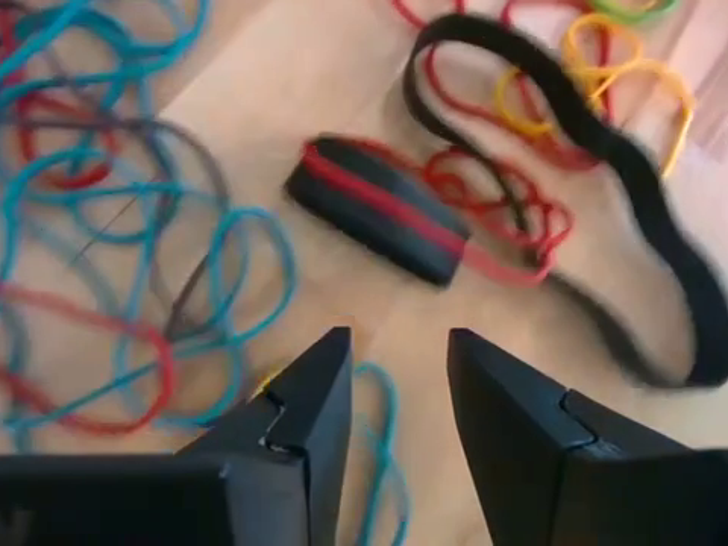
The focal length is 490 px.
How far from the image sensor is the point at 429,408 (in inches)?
5.68

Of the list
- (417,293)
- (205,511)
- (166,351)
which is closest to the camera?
(205,511)

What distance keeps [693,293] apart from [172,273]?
174 millimetres

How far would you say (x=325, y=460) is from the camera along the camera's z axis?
0.220ft

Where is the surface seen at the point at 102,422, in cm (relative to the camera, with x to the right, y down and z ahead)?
(-6.5, 3.7, 12.1)

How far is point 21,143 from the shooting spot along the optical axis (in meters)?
0.130

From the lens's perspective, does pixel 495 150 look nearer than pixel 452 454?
No

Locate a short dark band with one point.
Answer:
(376, 211)

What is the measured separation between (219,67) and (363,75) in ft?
0.152

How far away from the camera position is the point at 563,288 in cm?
16.6

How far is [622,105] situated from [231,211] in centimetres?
15.6

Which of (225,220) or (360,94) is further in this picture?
(360,94)

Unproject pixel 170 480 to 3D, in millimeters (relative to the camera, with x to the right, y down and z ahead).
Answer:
(-13, 14, 34)

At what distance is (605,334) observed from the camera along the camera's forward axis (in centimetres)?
16.5

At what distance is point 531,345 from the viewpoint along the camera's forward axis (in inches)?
6.21

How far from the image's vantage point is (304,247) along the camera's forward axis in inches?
5.72

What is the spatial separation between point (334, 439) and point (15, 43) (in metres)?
0.141

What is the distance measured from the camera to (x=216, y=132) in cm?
14.6
